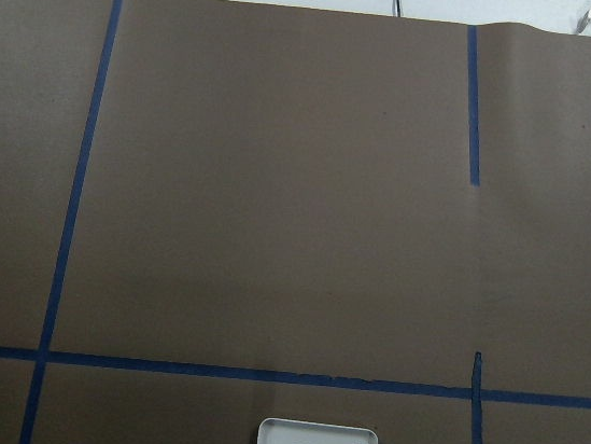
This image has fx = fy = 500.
1. How far from the camera would you say the spot at (81, 390) is?
44.7 centimetres.
2. How much further from the lens than the spot at (233, 394) is the spot at (531, 138)?
8.3 centimetres.
3. What depth would a depth sensor at the camera report for the spot at (70, 263)?
47.8 centimetres.
4. Depth to the spot at (371, 277), please.
48.8 centimetres.
5. Measure the straight-line distance from the spot at (81, 390) to the spot at (70, 263).
11.8 centimetres.
6. Could you work out the distance between the spot at (363, 241) and the spot at (531, 138)?
21.7 centimetres.
